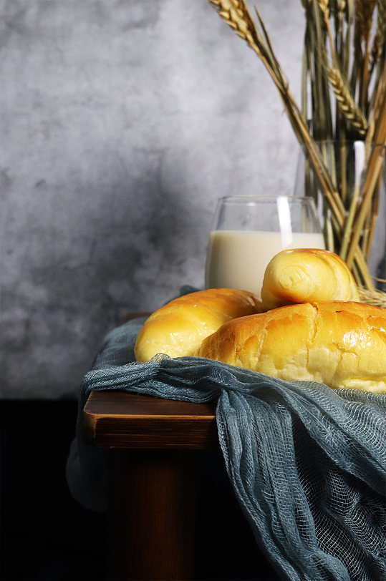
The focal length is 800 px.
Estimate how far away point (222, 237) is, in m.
0.648
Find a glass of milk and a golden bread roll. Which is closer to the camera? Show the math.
Glass of milk: pixel (256, 237), depth ≈ 62.4 cm
Golden bread roll: pixel (191, 321), depth ≈ 50.3 cm
Depths: 50.3 < 62.4
Answer: golden bread roll
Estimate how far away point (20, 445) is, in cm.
81.5
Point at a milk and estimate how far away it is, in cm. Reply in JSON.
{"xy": [249, 256], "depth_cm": 62.7}
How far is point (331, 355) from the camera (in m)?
0.462
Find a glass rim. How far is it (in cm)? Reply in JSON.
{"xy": [265, 197], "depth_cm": 62.8}
